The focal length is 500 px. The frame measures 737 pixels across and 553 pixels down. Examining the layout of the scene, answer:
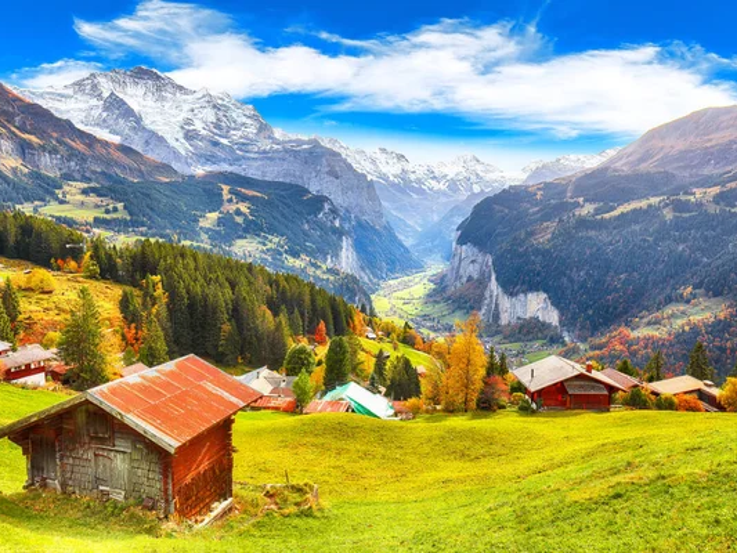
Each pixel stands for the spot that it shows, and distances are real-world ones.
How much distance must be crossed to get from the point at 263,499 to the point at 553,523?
1556 cm

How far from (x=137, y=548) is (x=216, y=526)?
6321mm

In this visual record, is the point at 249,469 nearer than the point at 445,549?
No

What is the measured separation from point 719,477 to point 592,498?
15.7ft

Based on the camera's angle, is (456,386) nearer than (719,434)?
No

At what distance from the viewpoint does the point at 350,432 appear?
165 feet

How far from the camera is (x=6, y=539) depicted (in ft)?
52.0

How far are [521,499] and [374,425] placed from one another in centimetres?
3014

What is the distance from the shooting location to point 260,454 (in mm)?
43659

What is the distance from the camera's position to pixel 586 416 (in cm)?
6014

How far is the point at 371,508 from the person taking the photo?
1119 inches

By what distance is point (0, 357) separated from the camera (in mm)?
73169

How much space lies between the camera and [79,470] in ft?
75.5

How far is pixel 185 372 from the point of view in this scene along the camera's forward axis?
28.0 m

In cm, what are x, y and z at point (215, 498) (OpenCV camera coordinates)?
(-806, 1167, 2584)

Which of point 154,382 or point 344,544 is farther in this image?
point 154,382

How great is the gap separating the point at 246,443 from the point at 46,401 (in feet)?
79.8

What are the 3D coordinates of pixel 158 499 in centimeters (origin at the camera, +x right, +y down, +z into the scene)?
(-949, 1010, 2218)

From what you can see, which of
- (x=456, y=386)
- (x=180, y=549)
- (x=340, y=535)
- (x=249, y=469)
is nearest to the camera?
(x=180, y=549)

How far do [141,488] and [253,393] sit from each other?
797 cm

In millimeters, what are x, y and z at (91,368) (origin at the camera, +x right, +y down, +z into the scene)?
(-40267, 13450, 71379)

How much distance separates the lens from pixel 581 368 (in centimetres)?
7824

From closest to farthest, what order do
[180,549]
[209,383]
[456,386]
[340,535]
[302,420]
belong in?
1. [180,549]
2. [340,535]
3. [209,383]
4. [302,420]
5. [456,386]
